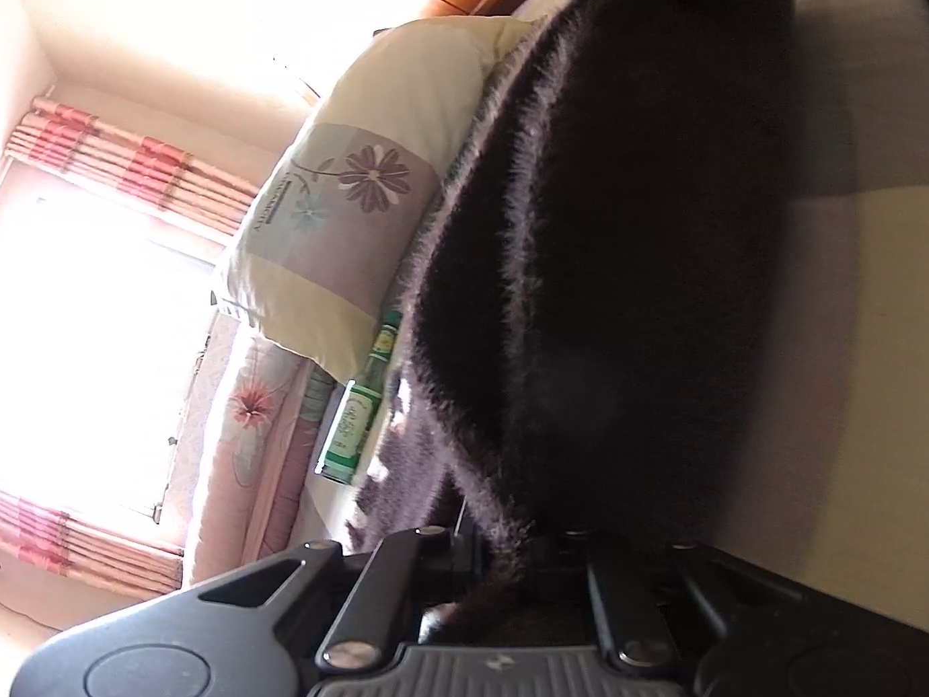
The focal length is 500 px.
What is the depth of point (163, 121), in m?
2.041
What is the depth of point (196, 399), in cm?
239.6
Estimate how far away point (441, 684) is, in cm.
5.5
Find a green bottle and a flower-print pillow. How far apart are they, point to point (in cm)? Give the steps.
Green bottle: pixel (360, 401), depth ≈ 65.7 cm
Flower-print pillow: pixel (308, 268), depth ≈ 69.3 cm
Difference across the image ≈ 22.0 cm
Depth difference = 69.3 − 65.7 = 3.6 cm
Total distance = √(difference across the image² + depth difference²) = √(22.0² + 3.6²) = 22.3 cm
